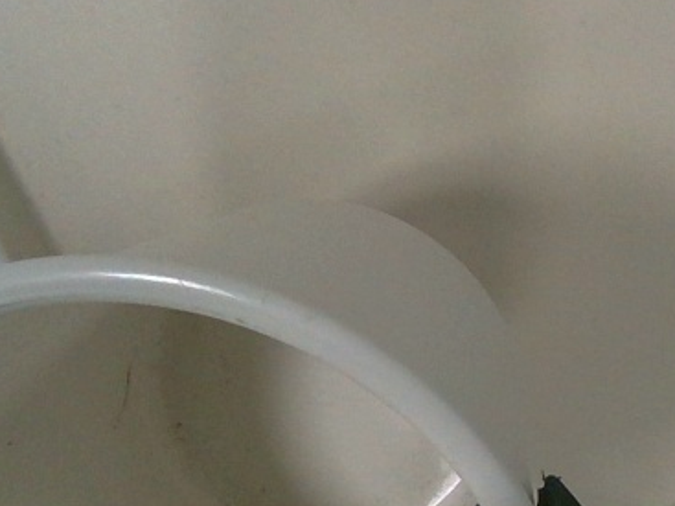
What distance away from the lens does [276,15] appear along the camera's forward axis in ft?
0.69

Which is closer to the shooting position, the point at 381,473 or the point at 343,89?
the point at 381,473

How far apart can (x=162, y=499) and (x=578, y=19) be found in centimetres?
16.7

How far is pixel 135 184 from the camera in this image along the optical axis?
0.21 m

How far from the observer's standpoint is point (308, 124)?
0.21 m

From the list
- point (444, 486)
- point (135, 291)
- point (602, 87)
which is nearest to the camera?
point (135, 291)

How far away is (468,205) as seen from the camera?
0.21 metres

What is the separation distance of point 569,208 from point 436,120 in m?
0.05

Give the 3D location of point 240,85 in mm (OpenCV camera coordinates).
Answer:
(-26, -45, 211)

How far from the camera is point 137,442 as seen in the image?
0.547ft

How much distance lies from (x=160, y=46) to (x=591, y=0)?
119 millimetres

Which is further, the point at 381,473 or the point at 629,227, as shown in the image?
the point at 629,227

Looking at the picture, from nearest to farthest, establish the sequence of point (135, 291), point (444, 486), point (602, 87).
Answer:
1. point (135, 291)
2. point (444, 486)
3. point (602, 87)

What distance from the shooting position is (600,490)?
21.6 centimetres

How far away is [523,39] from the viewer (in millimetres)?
207

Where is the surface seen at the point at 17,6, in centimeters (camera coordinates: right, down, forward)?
(-8.4, -6.5, 21.3)

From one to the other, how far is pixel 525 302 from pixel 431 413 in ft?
0.49

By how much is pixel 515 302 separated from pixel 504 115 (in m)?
0.05

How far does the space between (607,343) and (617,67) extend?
3.17 inches

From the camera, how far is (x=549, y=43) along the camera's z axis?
0.21m

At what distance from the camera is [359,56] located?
0.685 ft

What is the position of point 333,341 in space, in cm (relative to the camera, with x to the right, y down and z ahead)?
(0.0, 0.8, 7.0)

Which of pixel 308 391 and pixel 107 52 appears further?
pixel 107 52
